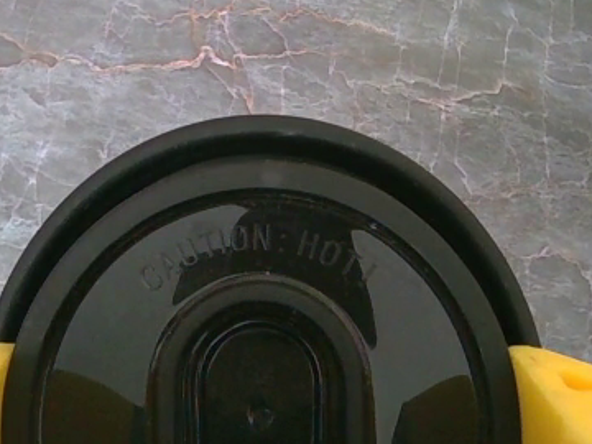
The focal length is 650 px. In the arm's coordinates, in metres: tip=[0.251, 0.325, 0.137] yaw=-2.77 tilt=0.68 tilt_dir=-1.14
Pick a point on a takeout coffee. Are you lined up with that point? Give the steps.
Takeout coffee: at (260, 295)
Going straight down, the gripper lands at: (269, 381)
Error right in the picture ≈ 0.000 m
Error up in the picture ≈ 0.013 m
Picture right, in the arm's axes = (cos(yaw), sin(yaw)) = (cos(-2.77), sin(-2.77)) = (-0.932, -0.363)
Picture up, in the arm's axes = (-sin(yaw), cos(yaw)) = (0.363, -0.932)
Move = error right × picture right + error up × picture up = 0.000 × (-0.932, -0.363) + 0.013 × (0.363, -0.932) = (0.005, -0.012) m
Goal = tip + move = (0.251, 0.325) + (0.005, -0.012) = (0.256, 0.313) m
Distance to move = √(0.005² + (-0.012)²) = 0.013 m
Lined up (within 0.02 m)? 0.013 < 0.02, so yes
